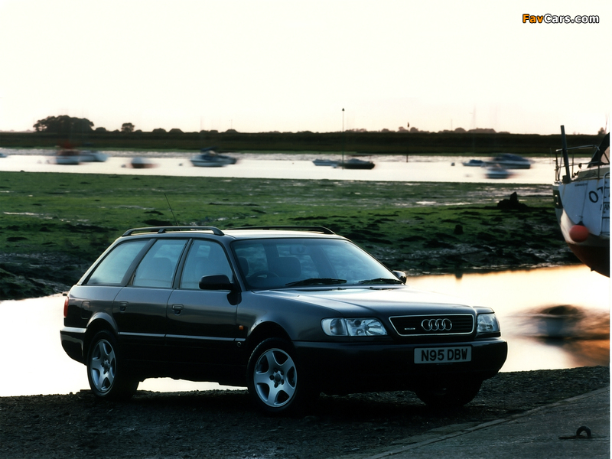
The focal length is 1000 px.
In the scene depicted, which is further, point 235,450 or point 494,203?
point 494,203

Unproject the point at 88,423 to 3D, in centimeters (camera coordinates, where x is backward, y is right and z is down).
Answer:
(-843, -183, 163)

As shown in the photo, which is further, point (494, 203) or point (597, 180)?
point (494, 203)

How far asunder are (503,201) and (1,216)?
31.8m

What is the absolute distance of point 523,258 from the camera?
42188 mm

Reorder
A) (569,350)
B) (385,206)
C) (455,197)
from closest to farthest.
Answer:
(569,350)
(385,206)
(455,197)

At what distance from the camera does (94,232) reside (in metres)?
41.2

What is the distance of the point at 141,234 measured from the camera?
32.5 feet

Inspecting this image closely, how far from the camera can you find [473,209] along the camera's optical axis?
200ft

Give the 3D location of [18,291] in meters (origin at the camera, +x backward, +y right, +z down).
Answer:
(-25.30, -7.24, 1.57)

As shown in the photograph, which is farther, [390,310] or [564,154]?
[564,154]

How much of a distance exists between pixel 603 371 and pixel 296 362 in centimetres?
461

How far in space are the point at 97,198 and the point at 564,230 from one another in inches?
1367

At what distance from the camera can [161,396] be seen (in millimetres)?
10141

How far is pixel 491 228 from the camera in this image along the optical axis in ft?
165

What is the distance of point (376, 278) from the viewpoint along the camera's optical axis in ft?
29.3

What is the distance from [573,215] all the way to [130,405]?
23177mm

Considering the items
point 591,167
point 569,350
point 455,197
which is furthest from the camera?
point 455,197

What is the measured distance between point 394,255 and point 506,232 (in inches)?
517

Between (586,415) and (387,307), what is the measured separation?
176cm

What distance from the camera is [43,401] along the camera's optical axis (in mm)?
9891

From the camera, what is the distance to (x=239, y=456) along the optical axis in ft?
22.0

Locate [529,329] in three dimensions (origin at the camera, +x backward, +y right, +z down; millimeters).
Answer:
(-19781, 4413, 1969)
